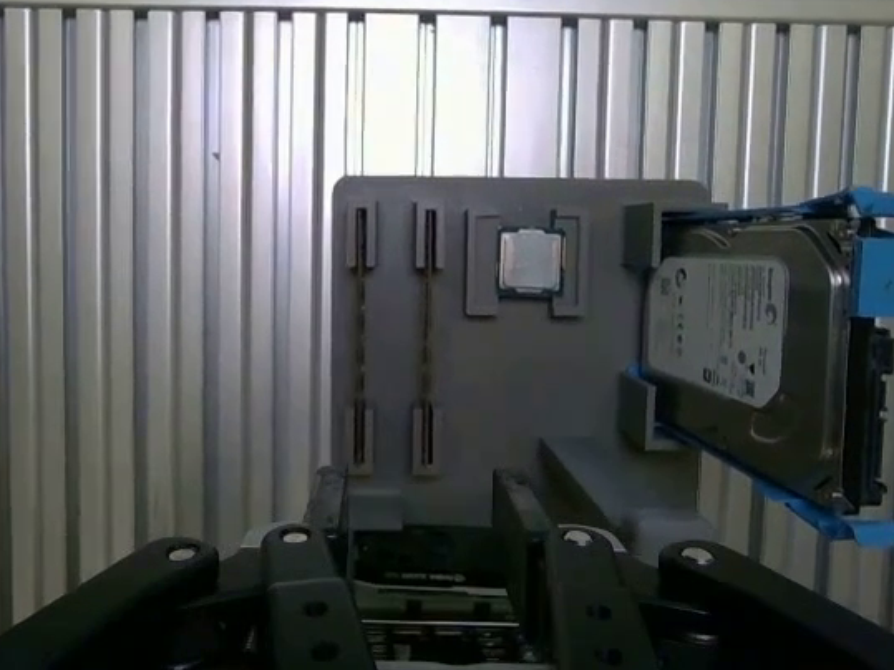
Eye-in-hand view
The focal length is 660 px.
Width-wise, the silver chip comes in at 1.3 in.
The camera sees the hard drive at a depth of 10.0 in.
Measured from the camera, the silver chip is 13.7 in away.
